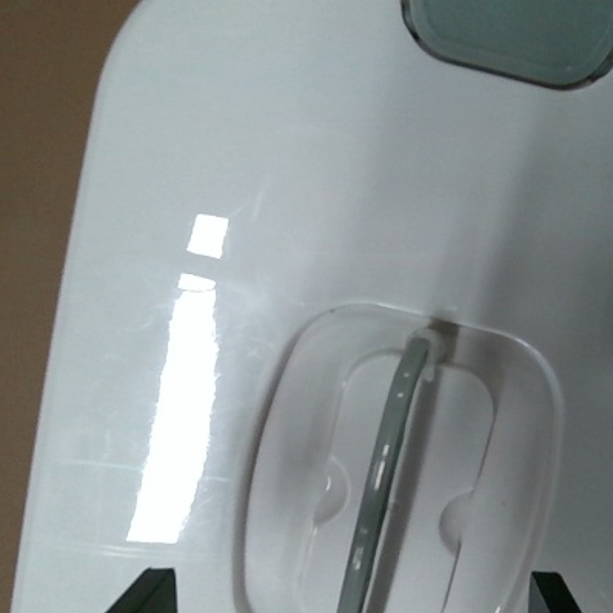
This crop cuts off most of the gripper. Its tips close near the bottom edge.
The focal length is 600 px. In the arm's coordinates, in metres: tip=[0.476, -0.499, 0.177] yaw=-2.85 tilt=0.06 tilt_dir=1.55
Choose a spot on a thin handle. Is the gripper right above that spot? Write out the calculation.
Thin handle: pixel (424, 348)
Spot straight below the gripper: (361, 546)
Error right in the picture ≈ 0.021 m
Error up in the picture ≈ 0.060 m
Picture right, in the arm's axes = (cos(yaw), sin(yaw)) = (cos(-2.85), sin(-2.85)) = (-0.958, -0.287)
Picture up, in the arm's axes = (-sin(yaw), cos(yaw)) = (0.287, -0.958)
Move = error right * picture right + error up * picture up = 0.021 * (-0.958, -0.287) + 0.060 * (0.287, -0.958) = (-0.003, -0.064) m
New position = tip + move = (0.476, -0.499) + (-0.003, -0.064) = (0.473, -0.563) m
Distance to move = sqrt((-0.003)^2 + (-0.064)^2) = 0.064 m
Lined up (within 0.02 m)? 0.064 >= 0.02, so no
